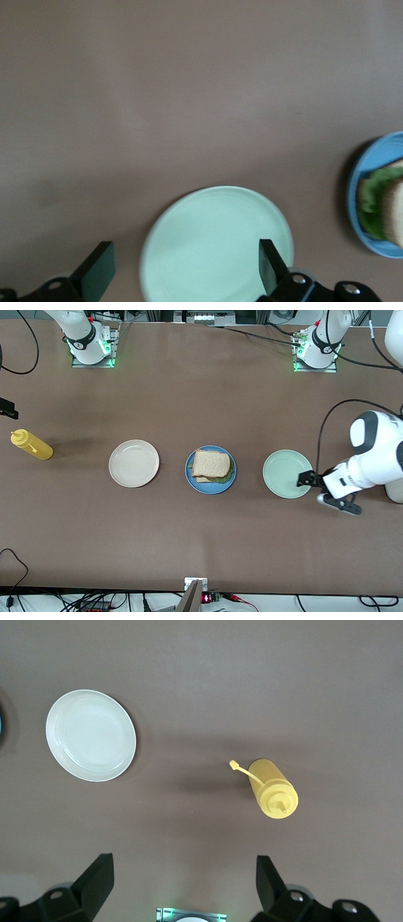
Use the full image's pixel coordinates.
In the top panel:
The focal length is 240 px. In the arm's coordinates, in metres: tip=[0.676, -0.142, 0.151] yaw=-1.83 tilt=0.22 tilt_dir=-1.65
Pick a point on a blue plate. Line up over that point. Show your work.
Blue plate: at (354, 189)
Where the gripper would land: (170, 195)
Offset right in the image ~ 0.273 m
Offset up in the image ~ -0.004 m
Image right, in the arm's axes = (cos(yaw), sin(yaw)) = (cos(-1.83), sin(-1.83)) = (-0.256, -0.967)
Image up, in the arm's axes = (-sin(yaw), cos(yaw)) = (0.967, -0.256)
Move = offset right * image right + offset up * image up = 0.273 * (-0.256, -0.967) + (-0.004) * (0.967, -0.256) = (-0.074, -0.263) m
Goal = tip + move = (0.676, -0.142) + (-0.074, -0.263) = (0.602, -0.405) m
Distance to move = sqrt((-0.074)**2 + (-0.263)**2) = 0.273 m
Lined up before the move (within 0.02 m)? 0.273 >= 0.02, so no
